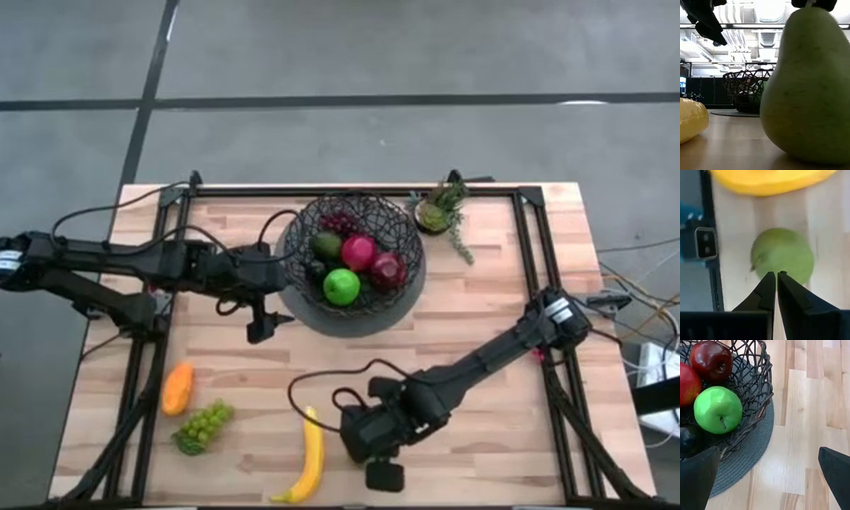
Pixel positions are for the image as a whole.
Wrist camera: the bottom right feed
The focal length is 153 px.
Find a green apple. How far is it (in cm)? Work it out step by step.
Location: (718, 409)
Edge pixels: (694, 410), (742, 410)
Size in the image = 742 - 694 = 48 px
True size ≈ 7.9 cm
Distance from the camera = focal length × true size / size in the image = 153 × 7.9 / 48 = 25.2 cm
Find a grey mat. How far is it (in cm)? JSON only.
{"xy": [745, 458], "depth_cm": 29.9}
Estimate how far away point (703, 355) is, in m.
0.269
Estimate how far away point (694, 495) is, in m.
0.072
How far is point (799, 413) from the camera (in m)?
0.343
